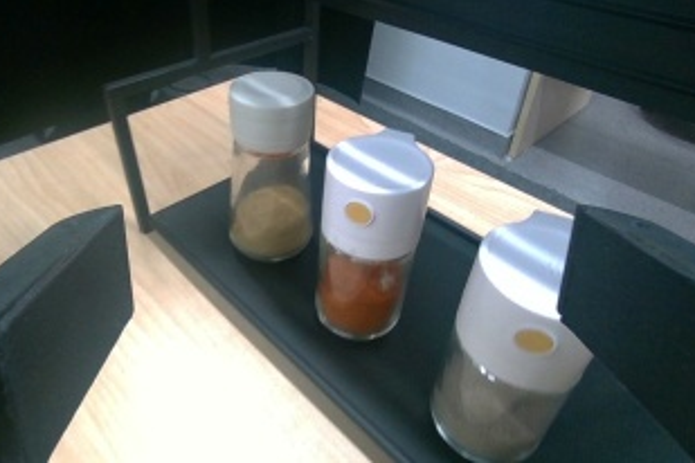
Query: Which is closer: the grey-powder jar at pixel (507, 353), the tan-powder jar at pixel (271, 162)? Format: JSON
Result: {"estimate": "grey-powder jar"}
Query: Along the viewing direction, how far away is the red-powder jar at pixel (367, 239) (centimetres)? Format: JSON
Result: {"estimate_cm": 27.8}
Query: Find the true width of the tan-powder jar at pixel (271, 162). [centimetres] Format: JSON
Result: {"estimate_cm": 5.8}
